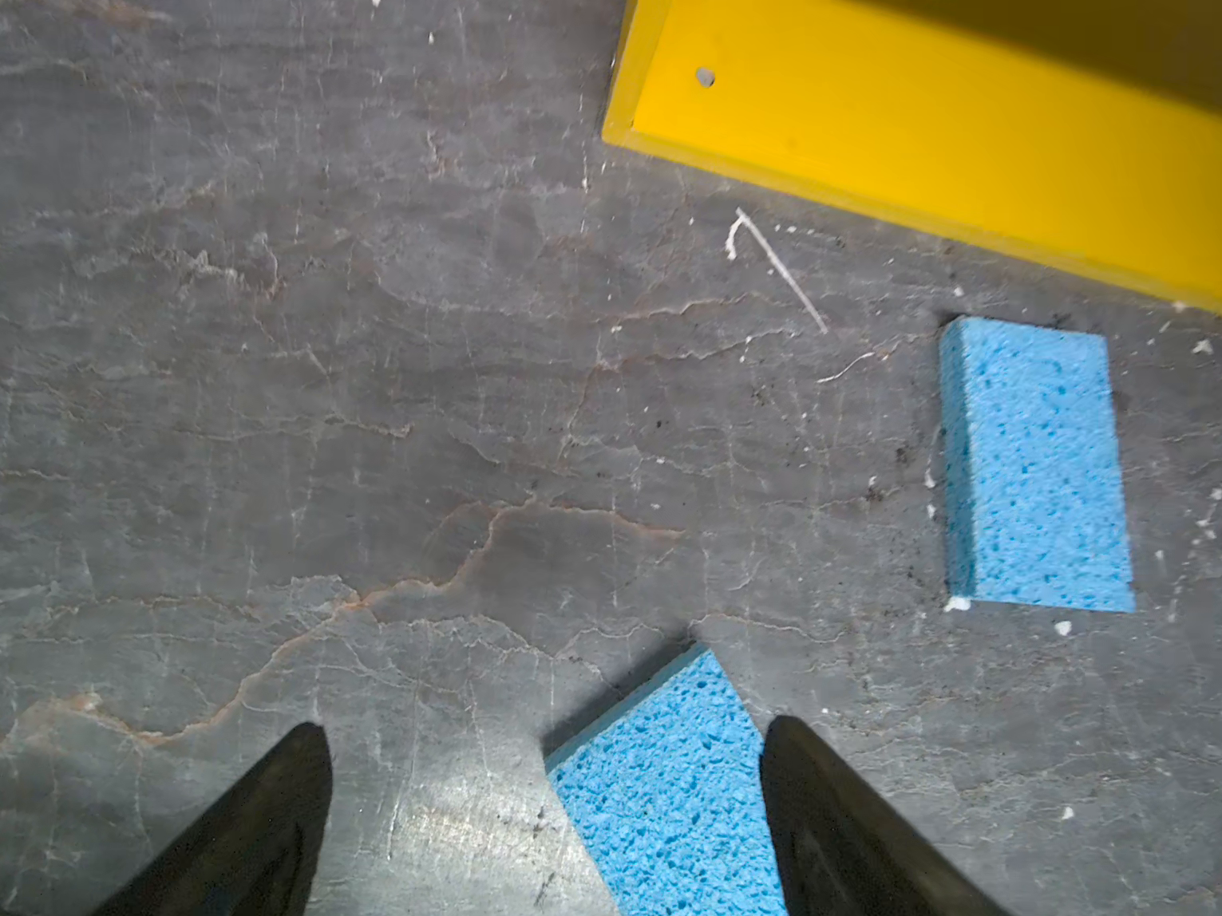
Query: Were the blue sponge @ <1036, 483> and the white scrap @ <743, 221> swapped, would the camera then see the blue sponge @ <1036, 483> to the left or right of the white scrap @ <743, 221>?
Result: Left.
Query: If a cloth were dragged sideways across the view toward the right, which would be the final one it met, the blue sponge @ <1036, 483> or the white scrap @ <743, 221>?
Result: The blue sponge.
